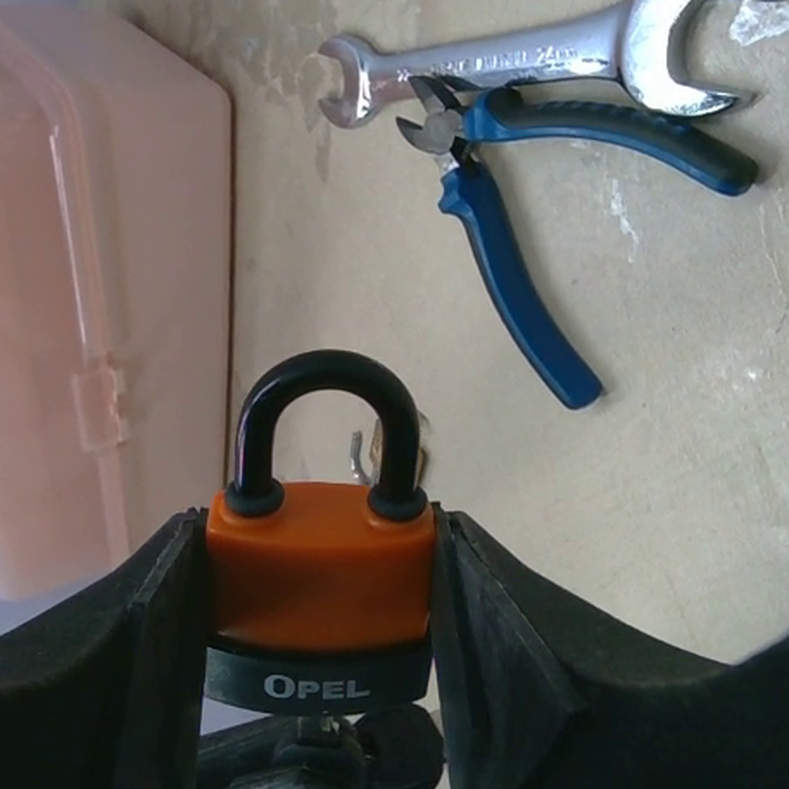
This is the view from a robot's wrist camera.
[request] How wide should I open the fingers to get around the padlock? I need it in cm. Leave out the unit.
[reply] 3.9
[request] Between the wrench at x=618, y=45 and the padlock, what's closest to the camera?
[reply] padlock
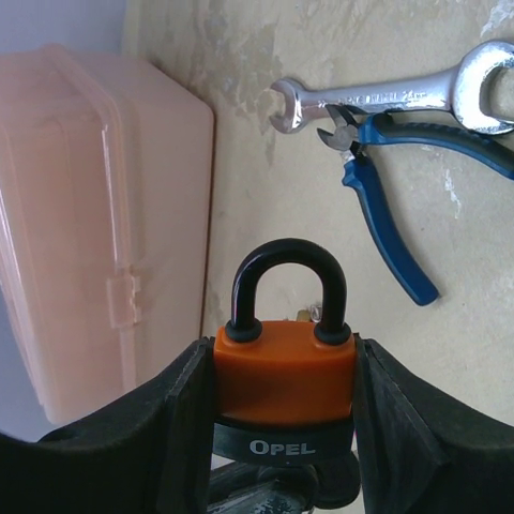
[request] Between the wrench and the pliers, what's closest to the camera?
[reply] wrench
